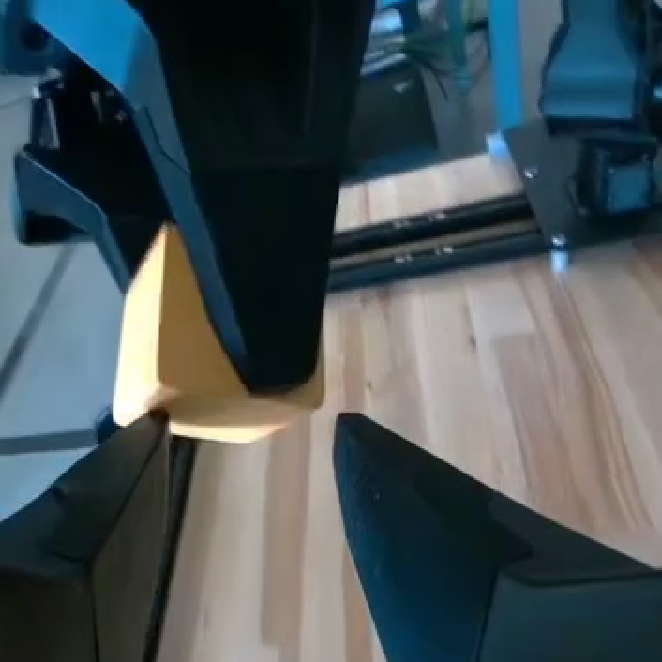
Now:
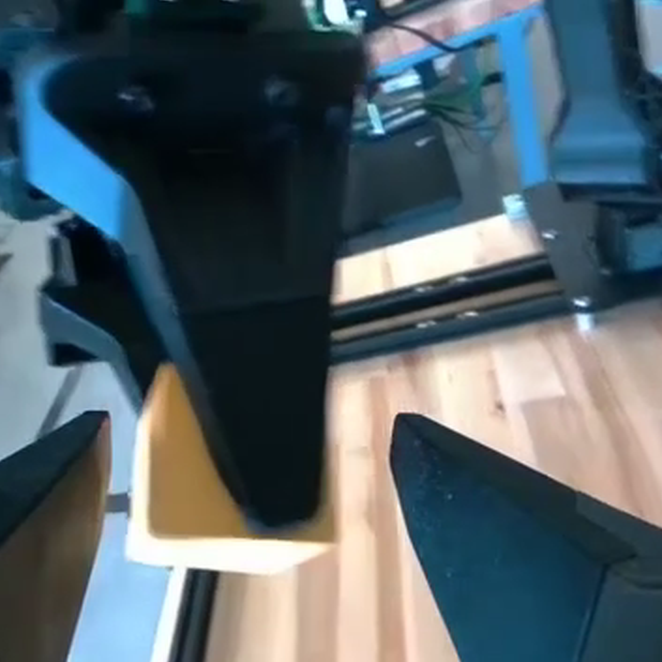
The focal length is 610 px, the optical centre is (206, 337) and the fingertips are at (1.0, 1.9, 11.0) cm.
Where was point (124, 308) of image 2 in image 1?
[116, 177]
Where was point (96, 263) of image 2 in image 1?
[84, 132]
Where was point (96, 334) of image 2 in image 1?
[84, 204]
